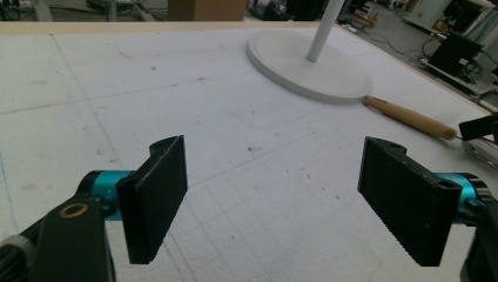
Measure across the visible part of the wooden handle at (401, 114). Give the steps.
Actual span ~ 12.5 cm
Opposite edges: (365, 98), (453, 137)
Span in pixels = sqrt((453 - 365)**2 + (137 - 98)**2) = 96 px
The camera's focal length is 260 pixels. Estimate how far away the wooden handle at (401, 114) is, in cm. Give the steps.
Distance = focal length * actual span / span in pixels = 260 * 12.5 / 96 = 33.9 cm
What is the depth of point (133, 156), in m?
0.202
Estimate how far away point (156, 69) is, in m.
0.297
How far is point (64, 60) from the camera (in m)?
0.266
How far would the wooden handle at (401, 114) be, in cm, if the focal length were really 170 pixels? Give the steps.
Distance = focal length * actual span / span in pixels = 170 * 12.5 / 96 = 22.1 cm
